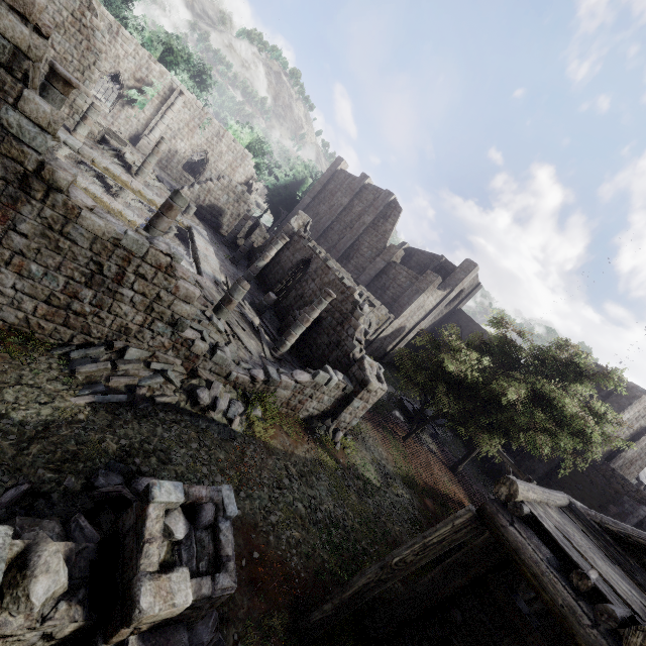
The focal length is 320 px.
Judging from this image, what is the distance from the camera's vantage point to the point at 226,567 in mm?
4379

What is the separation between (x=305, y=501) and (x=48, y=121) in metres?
10.9

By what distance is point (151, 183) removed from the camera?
22.6 meters

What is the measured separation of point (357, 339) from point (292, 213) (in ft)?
96.5

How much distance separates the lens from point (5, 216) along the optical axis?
6285mm

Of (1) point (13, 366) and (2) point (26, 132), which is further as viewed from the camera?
(1) point (13, 366)

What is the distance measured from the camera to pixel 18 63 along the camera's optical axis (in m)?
5.27

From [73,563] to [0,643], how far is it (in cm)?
75

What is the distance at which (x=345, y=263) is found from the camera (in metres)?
34.8

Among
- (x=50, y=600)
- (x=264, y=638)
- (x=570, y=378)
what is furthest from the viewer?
(x=570, y=378)

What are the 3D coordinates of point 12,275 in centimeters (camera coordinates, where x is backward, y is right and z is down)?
(-686, -660, -102)

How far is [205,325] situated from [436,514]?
45.8 ft

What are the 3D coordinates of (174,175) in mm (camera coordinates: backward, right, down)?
(-32000, -14750, -14650)

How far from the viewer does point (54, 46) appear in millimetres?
18156

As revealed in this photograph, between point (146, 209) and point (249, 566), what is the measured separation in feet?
61.2

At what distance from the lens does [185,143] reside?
31.0m

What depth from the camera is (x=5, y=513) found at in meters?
4.92

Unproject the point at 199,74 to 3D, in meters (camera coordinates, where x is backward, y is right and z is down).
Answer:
(-37.31, -14.28, -28.74)

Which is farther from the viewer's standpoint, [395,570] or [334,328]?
[334,328]

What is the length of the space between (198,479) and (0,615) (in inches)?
190

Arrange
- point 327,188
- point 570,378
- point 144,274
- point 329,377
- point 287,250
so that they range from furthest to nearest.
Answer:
point 327,188 → point 287,250 → point 570,378 → point 329,377 → point 144,274

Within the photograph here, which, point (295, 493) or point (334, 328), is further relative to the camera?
point (334, 328)

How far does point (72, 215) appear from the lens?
6.71 metres
